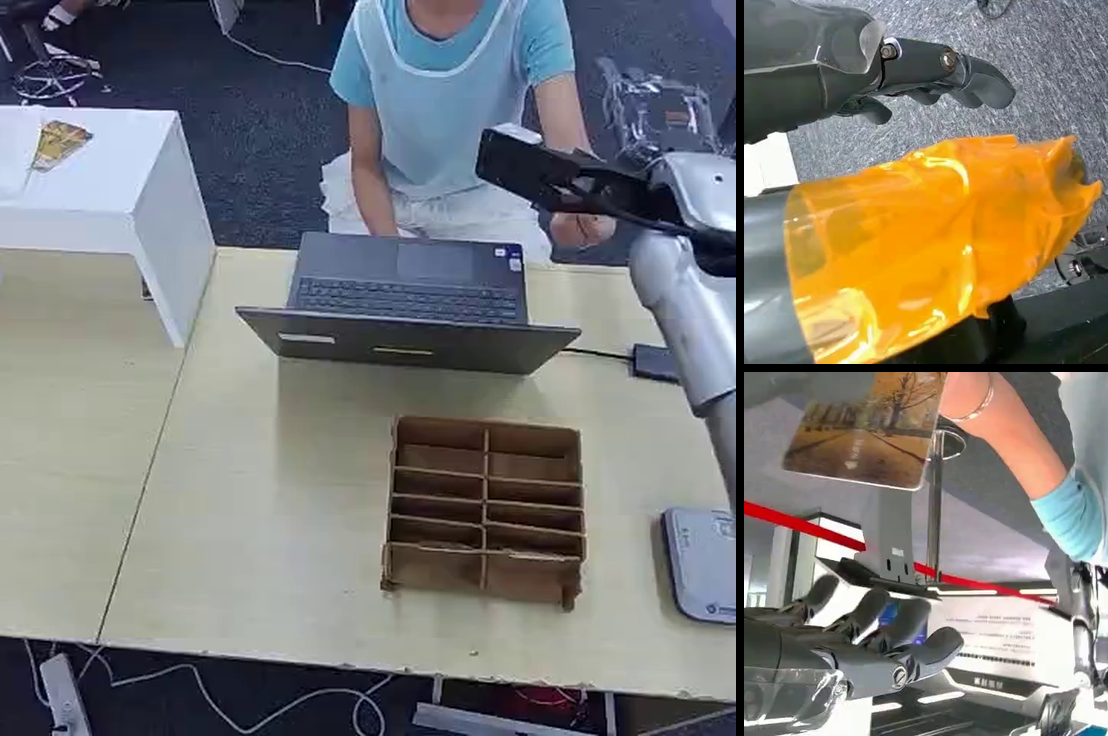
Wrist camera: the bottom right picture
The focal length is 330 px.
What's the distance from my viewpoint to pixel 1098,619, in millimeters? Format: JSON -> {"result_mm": 1815}
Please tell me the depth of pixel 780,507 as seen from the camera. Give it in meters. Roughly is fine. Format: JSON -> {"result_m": 3.39}
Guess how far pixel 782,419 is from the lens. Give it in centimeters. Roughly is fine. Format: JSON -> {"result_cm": 192}
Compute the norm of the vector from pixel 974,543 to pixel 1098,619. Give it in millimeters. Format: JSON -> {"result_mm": 2767}
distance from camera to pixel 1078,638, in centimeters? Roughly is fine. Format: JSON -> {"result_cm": 179}
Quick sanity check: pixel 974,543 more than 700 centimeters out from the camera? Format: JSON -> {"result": false}
